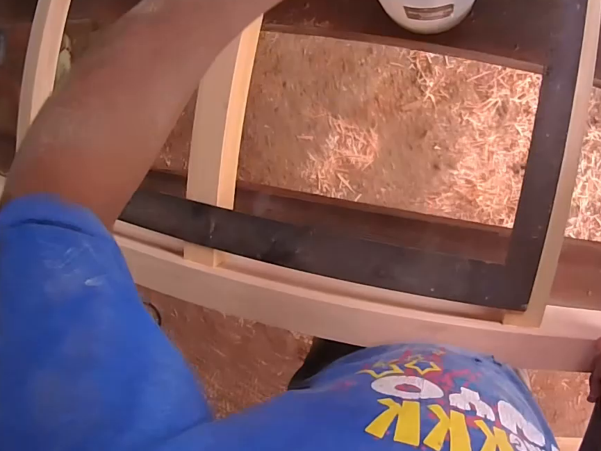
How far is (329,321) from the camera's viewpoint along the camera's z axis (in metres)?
0.445

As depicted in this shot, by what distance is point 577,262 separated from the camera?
0.447m

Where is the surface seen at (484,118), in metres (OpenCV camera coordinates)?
(0.563, -0.334, 1.206)

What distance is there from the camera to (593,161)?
1092 millimetres

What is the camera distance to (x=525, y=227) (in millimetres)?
379

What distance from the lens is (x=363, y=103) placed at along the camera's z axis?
1278 mm

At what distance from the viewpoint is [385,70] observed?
1.250 m

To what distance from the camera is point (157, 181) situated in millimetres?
602

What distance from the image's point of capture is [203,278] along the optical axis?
1.580 feet

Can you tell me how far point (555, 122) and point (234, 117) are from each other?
13.47 inches

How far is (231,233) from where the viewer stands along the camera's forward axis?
0.469 metres

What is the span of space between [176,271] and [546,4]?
547 mm

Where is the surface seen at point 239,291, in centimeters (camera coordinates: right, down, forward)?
(-7.0, 7.2, 46.9)

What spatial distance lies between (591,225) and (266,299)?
116.9 cm

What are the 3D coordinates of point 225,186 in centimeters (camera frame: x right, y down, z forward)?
(-8.7, -4.2, 48.6)
